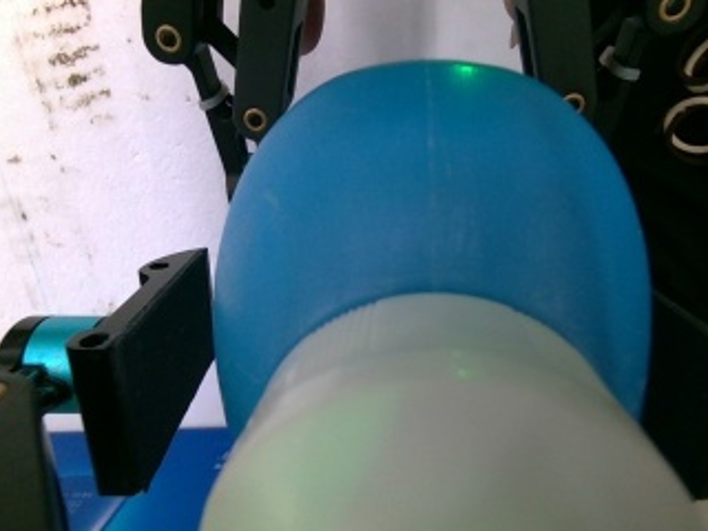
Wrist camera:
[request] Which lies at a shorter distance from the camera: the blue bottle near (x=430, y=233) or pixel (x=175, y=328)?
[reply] the blue bottle near (x=430, y=233)
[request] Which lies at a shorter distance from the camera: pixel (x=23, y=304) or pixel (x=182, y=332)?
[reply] pixel (x=182, y=332)
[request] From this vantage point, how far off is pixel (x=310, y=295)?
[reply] 8.0 cm
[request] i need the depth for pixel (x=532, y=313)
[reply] 7.8 cm
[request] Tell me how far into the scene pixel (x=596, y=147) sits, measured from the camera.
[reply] 8.3 cm
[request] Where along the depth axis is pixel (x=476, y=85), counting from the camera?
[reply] 8.3 cm
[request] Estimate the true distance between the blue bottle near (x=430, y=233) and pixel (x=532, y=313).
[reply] 2.1 cm
